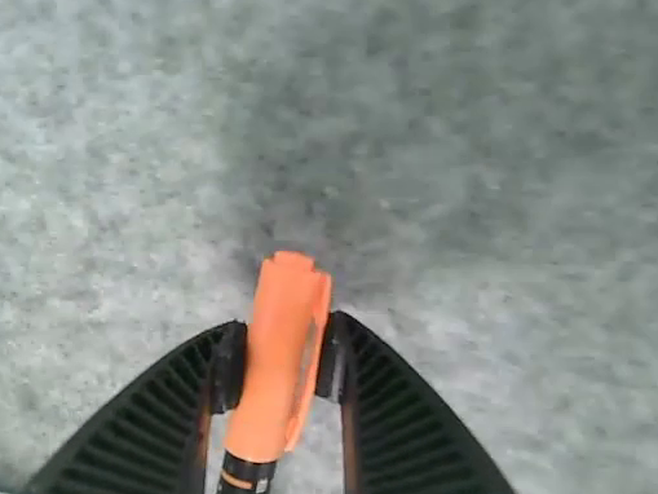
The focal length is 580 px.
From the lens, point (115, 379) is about 14.5 cm away.
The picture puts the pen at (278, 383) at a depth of 11.9 cm.
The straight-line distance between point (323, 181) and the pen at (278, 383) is 4.4 cm.
